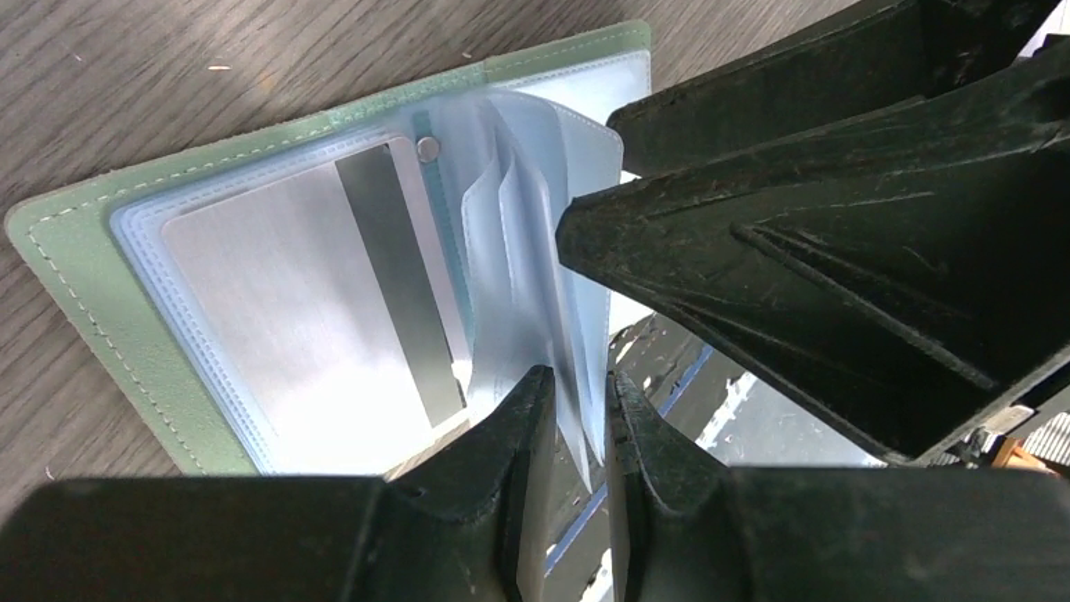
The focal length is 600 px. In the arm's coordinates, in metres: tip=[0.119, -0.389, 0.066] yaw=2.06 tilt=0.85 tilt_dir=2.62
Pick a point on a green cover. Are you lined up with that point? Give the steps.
Green cover: pixel (58, 224)
Where the gripper would land, going straight down: (576, 377)
Gap right in the picture ≈ -0.084 m
Gap up in the picture ≈ 0.047 m
Picture right, in the arm's axes = (cos(yaw), sin(yaw)) = (cos(2.06), sin(2.06)) = (-0.470, 0.883)
Picture up, in the arm's axes = (-sin(yaw), cos(yaw)) = (-0.883, -0.470)
Move = gap right * picture right + gap up * picture up = -0.084 * (-0.470, 0.883) + 0.047 * (-0.883, -0.470) = (-0.002, -0.096) m
Target = tip + move = (0.119, -0.389) + (-0.002, -0.096) = (0.117, -0.485) m
Distance to move = sqrt((-0.002)^2 + (-0.096)^2) = 0.096 m
Lined up (within 0.02 m)? 0.096 >= 0.02, so no
